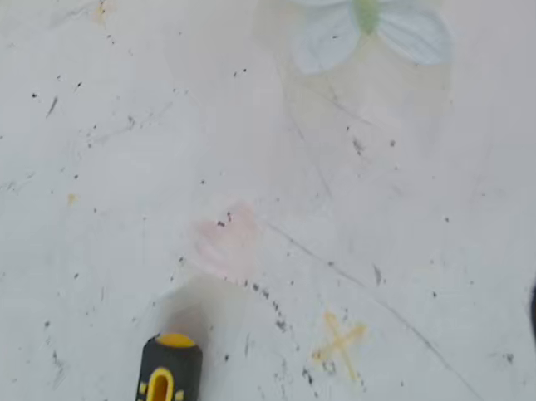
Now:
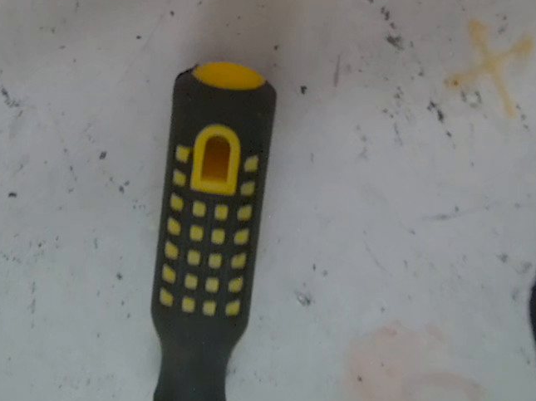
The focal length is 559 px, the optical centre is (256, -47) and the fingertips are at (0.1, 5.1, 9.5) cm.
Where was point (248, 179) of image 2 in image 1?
out of view
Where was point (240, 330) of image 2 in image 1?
out of view
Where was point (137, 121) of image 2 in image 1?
[127, 378]
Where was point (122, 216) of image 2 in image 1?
out of view
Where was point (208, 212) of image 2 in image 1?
out of view
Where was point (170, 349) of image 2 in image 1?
out of view
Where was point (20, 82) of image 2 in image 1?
[64, 349]
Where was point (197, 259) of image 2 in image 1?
out of view
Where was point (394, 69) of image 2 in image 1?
[281, 345]
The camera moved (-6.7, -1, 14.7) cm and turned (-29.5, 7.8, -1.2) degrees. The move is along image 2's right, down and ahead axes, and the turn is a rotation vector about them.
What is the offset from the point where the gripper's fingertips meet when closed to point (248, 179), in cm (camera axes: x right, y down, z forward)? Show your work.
Match in image 1: out of view, so can't triangulate
Depth: about 13.4 cm
Right of the camera: about -0.2 cm
Down from the camera: about 5.1 cm
From the fingertips = (right, down, depth) - fingertips = (-0.2, 5.1, 13.4) - (0.1, 5.1, 9.5) = (-0.3, 0.0, 3.9) cm
If I closed now, would that point be between the fingertips? no
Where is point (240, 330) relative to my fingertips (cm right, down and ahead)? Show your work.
Match in image 1: out of view, so can't triangulate
Depth: about 14.2 cm
Right of the camera: about -0.4 cm
Down from the camera: about 8.9 cm
From the fingertips = (right, down, depth) - fingertips = (-0.4, 8.9, 14.2) - (0.1, 5.1, 9.5) = (-0.5, 3.8, 4.7) cm
If I closed now, would that point be between the fingertips? no
